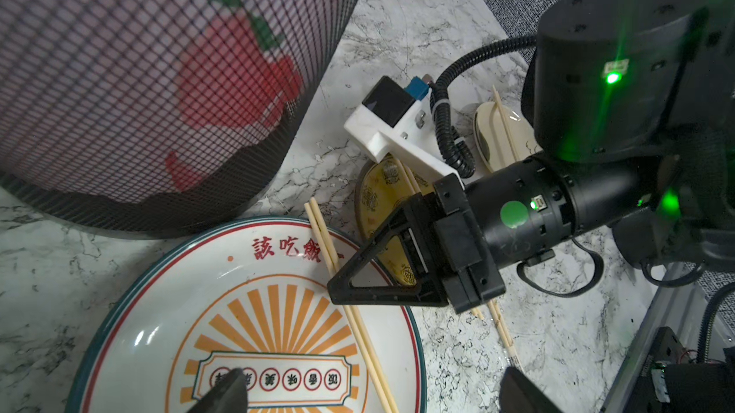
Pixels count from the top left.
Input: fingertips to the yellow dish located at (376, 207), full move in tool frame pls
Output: Right by 7 mm, down by 29 mm, forward by 185 mm
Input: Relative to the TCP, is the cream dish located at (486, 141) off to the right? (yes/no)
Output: Yes
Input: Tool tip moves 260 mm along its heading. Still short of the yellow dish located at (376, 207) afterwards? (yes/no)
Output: No
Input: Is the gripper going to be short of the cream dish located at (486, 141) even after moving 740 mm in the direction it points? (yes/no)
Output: No
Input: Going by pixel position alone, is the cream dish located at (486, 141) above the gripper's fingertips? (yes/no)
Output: Yes
